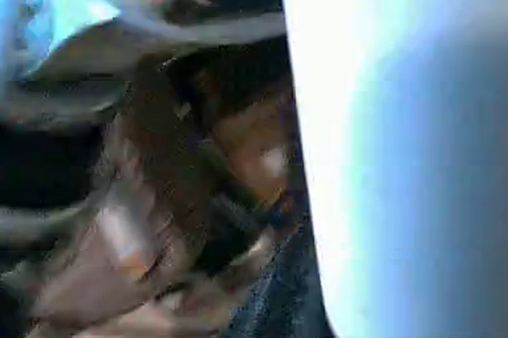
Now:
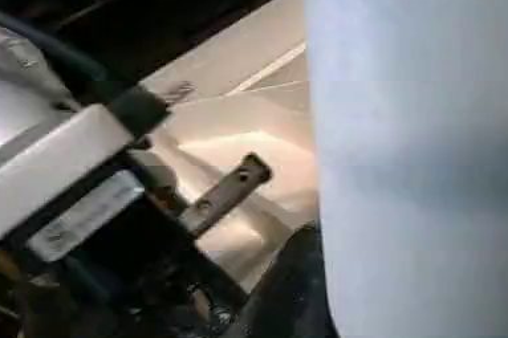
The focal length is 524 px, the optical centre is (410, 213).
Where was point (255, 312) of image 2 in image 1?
on the gripper
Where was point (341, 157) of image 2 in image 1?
moved
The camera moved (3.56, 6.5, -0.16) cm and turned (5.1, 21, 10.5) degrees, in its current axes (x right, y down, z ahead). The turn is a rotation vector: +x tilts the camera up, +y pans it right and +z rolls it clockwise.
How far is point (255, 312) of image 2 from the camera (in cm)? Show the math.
Same point in image 1: it moves with the camera, so can't triangulate
Estimated depth ~ 6.8 cm
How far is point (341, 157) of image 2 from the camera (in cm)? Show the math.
Same point in image 1: it moved, so can't triangulate
Estimated depth ~ 5.7 cm
